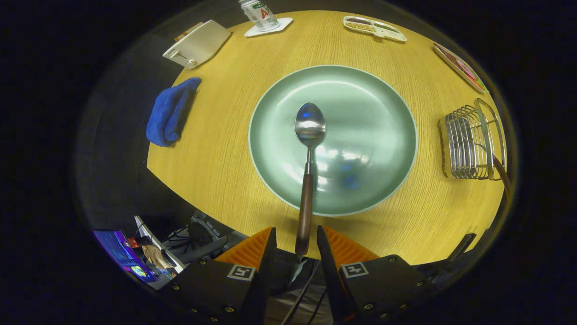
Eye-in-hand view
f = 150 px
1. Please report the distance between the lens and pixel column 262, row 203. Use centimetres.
Measured from the camera, pixel column 262, row 203 is 20.9 cm away.
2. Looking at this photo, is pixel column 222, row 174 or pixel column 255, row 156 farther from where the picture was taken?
Of pixel column 222, row 174 and pixel column 255, row 156, the one farther from the camera is pixel column 222, row 174.
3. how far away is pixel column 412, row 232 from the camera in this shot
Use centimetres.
The camera sees pixel column 412, row 232 at a depth of 13.0 cm.
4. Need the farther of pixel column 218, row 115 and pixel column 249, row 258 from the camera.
For pixel column 218, row 115 versus pixel column 249, row 258, the deeper object is pixel column 218, row 115.
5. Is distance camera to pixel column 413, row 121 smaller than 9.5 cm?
no
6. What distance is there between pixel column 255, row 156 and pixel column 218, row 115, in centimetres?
Measured in 3D, the distance from pixel column 255, row 156 to pixel column 218, row 115 is 14.6 cm.
